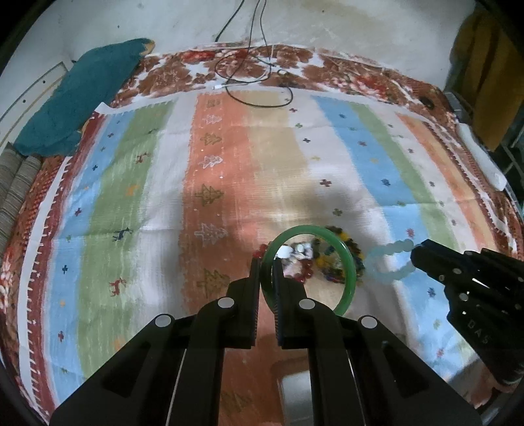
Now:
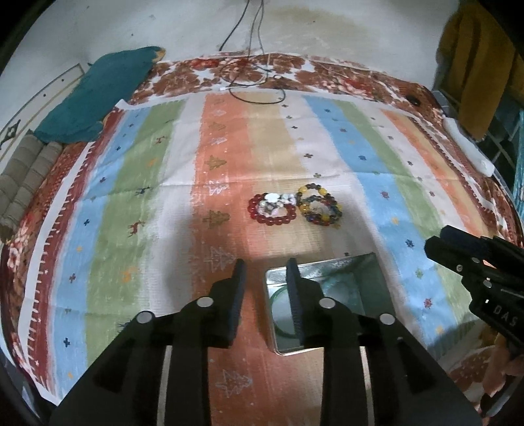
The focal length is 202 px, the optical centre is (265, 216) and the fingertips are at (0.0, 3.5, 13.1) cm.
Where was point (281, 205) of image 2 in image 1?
[295, 262]
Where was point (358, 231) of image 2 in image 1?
[382, 287]
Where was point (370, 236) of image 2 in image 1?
[395, 292]
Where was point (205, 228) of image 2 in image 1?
[200, 297]
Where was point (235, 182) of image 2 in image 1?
[234, 226]
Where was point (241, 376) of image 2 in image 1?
out of view
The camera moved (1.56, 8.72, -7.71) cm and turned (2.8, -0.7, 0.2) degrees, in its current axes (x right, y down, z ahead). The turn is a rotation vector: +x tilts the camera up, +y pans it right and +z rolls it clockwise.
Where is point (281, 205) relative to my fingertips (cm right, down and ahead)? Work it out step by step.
In image 1: (295, 262)
Lens distortion: small
Without the rotation = (295, 262) rotated by (-2.8, 0.7, -0.2) degrees = (298, 272)
Parallax in y = 272 - 205 = 67 px
Pixels from centre = 272 - 216 = 56 px
Depth = (focal length * move down - pixels from centre * move ahead) / parallax = (202 * 8.72 - 56 * (-7.71)) / 67 = (1761.44 - (-431.76)) / 67 = 2193.2 / 67 = 32.7 cm
Right of the camera = (x - centre x) * depth / focal length = (281 - 265) * 32.7 / 202 = 2.6 cm
Down from the camera = (y - centre y) * depth / focal length = (205 - 216) * 32.7 / 202 = -1.8 cm
Offset = (right, down, depth) - fingertips = (2.6, -1.8, 32.7) - (0.0, 3.5, 13.1) = (2.6, -5.3, 19.6) cm
Would the fingertips close on that exact spot? no
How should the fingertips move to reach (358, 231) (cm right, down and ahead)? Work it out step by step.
In image 1: (382, 287)
Lens distortion: too large to triangulate
Estimated depth ≈ 31.2 cm
Right of the camera ≈ 15.5 cm
Down from the camera ≈ 2.5 cm
Offset = (right, down, depth) - fingertips = (15.5, 2.5, 31.2) - (0.0, 3.5, 13.1) = (15.5, -1.0, 18.1) cm
Would the fingertips close on that exact spot? no
